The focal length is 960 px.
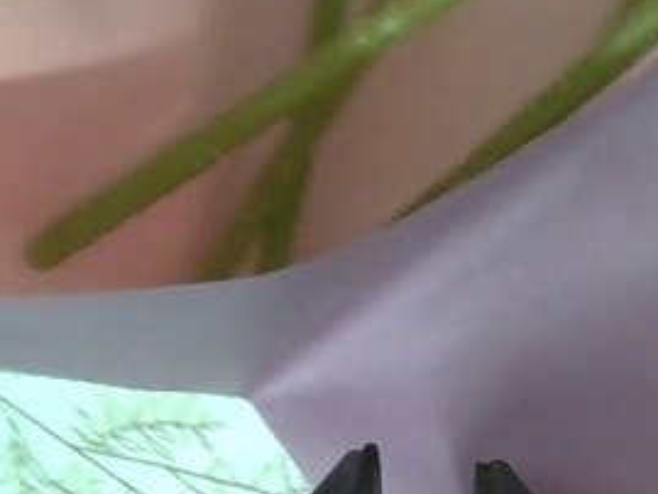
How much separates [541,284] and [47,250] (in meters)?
0.12

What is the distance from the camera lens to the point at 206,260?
0.20 metres

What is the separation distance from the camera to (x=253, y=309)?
19.1 cm

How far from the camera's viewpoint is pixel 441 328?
0.559 ft

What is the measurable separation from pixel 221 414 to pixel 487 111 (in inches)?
3.37

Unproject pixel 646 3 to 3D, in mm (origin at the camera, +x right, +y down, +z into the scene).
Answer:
(48, -37, 145)

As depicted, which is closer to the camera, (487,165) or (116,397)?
(487,165)

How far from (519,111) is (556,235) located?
0.02 metres

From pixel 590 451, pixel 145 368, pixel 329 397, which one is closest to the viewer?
pixel 590 451

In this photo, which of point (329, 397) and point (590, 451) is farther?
point (329, 397)

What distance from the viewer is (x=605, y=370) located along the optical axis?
15.5cm

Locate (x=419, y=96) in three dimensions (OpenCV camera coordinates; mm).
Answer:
(16, -26, 169)

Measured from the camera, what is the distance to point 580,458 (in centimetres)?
15.9

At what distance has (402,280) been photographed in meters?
0.17

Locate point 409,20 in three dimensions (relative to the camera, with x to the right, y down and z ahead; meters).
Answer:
(0.014, -0.038, 0.167)

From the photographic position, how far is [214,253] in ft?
0.65

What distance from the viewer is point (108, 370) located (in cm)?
21.3

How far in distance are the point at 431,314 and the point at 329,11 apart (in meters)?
0.06

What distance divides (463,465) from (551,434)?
0.061 feet

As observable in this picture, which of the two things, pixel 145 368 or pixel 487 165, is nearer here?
pixel 487 165

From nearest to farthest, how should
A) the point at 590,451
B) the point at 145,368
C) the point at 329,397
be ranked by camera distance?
the point at 590,451 → the point at 329,397 → the point at 145,368

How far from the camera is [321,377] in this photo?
0.19m

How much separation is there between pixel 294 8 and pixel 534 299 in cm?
6.9
